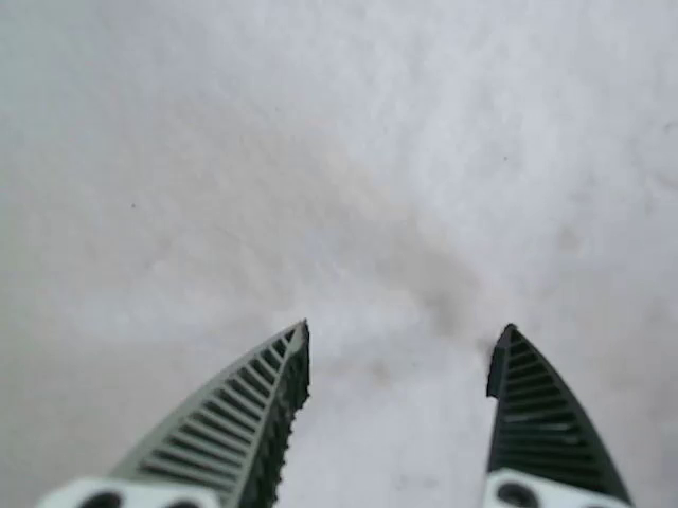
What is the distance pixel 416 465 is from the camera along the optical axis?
145 mm

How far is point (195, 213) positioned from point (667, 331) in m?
0.134

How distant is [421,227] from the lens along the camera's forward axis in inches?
5.08

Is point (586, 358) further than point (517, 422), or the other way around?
point (586, 358)

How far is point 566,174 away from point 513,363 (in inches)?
2.01

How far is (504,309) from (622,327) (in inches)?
1.28

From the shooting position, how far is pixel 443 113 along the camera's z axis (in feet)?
0.402

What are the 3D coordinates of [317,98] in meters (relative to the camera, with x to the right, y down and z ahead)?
(-0.005, -0.040, 0.123)

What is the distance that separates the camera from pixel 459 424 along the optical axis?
0.141 meters

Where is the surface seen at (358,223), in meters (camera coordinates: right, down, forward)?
(0.005, -0.008, 0.130)

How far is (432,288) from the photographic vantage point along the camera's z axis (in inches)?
5.22

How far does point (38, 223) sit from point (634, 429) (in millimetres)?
179

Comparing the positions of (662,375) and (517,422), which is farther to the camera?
(662,375)

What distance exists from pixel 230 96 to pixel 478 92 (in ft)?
0.207

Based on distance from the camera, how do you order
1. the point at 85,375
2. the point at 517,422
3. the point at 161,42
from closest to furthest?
the point at 517,422 → the point at 161,42 → the point at 85,375

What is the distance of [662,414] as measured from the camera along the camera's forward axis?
13.7cm

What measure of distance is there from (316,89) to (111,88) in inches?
2.09

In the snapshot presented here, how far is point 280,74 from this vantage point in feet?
0.401

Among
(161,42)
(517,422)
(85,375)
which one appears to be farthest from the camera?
(85,375)

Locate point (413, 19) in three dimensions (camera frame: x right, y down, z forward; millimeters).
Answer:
(18, -58, 118)

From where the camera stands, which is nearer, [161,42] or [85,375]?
[161,42]

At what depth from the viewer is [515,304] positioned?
132 mm

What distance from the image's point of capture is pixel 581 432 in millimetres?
91
